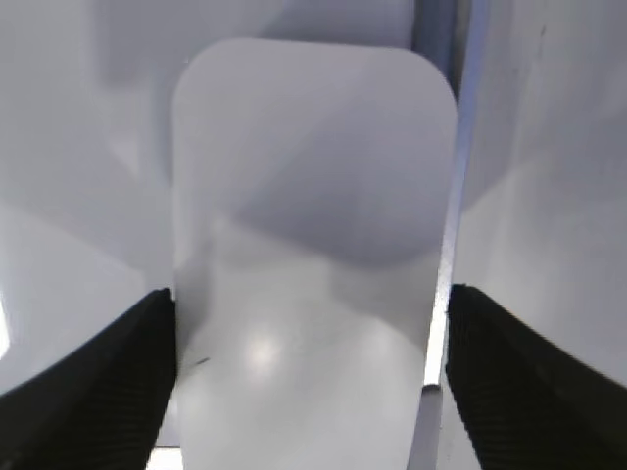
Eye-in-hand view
<question>Do the fingers need to come up or go down in the wrist cam's view to aim at the eraser near [313, 196]?
A: down
B: up</question>
<answer>B</answer>
